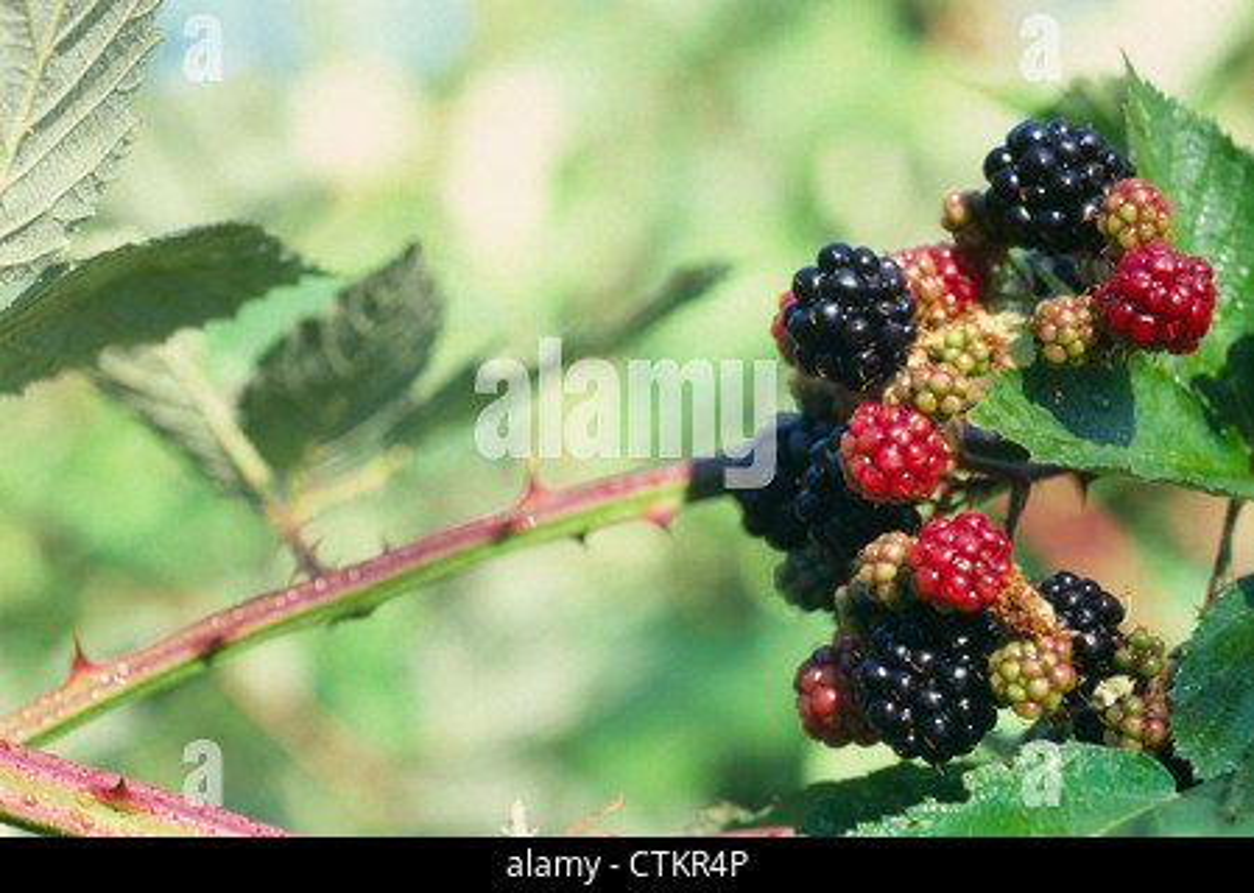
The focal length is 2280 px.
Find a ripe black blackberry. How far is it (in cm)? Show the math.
Location: (931, 682)
Opposite edges: (925, 760), (931, 609)
Size in the image = √((931 − 925)² + (760 − 609)²) = 151 px
True size ≈ 1.9 cm
Distance from the camera = focal length × true size / size in the image = 2280 × 1.9 / 151 = 28.7 cm
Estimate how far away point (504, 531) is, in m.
0.32
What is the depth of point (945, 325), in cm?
29.9
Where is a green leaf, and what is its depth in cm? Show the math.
Location: (573, 347)
Opposite edges: (389, 431), (724, 269)
Size in the image = √((724 − 389)² + (431 − 269)²) = 372 px
True size ≈ 6.0 cm
Distance from the camera = focal length × true size / size in the image = 2280 × 6.0 / 372 = 36.8 cm
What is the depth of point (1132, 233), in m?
0.29
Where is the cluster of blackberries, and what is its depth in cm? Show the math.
Location: (914, 431)
Opposite edges: (903, 754), (1031, 124)
Size in the image = √((1031 − 903)² + (754 − 124)²) = 643 px
True size ≈ 8.2 cm
Distance from the camera = focal length × true size / size in the image = 2280 × 8.2 / 643 = 29.1 cm
